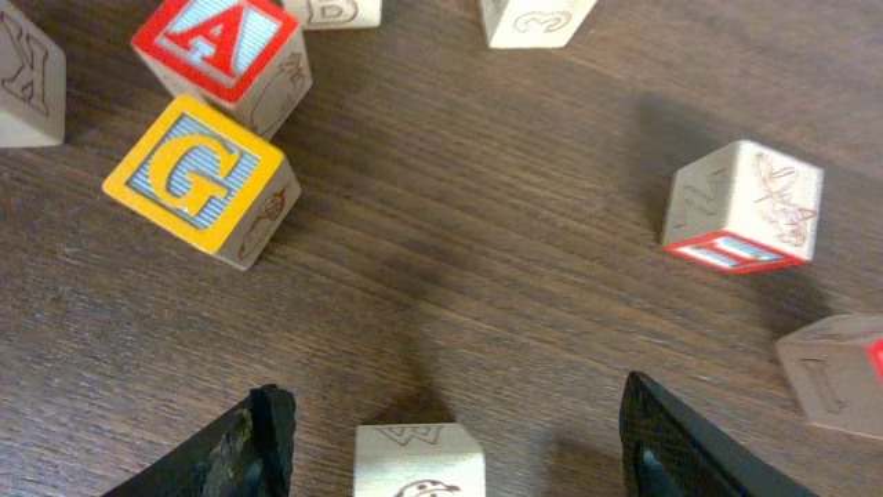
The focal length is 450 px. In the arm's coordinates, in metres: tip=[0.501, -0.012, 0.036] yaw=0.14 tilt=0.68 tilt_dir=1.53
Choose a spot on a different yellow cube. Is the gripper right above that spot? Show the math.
Different yellow cube: at (203, 178)
Going straight down, the gripper lands at: (416, 388)
Error right in the picture ≈ -0.057 m
Error up in the picture ≈ 0.052 m
Picture right, in the arm's axes = (cos(yaw), sin(yaw)) = (cos(0.14), sin(0.14)) = (0.990, 0.140)
Picture up, in the arm's axes = (-sin(yaw), cos(yaw)) = (-0.140, 0.990)
Move = error right × picture right + error up × picture up = -0.057 × (0.990, 0.140) + 0.052 × (-0.140, 0.990) = (-0.064, 0.043) m
Goal = tip + move = (0.501, -0.012) + (-0.064, 0.043) = (0.437, 0.031) m
Distance to move = √((-0.064)² + 0.043²) = 0.077 m
Lined up (within 0.02 m)? 0.077 ≥ 0.02, so no
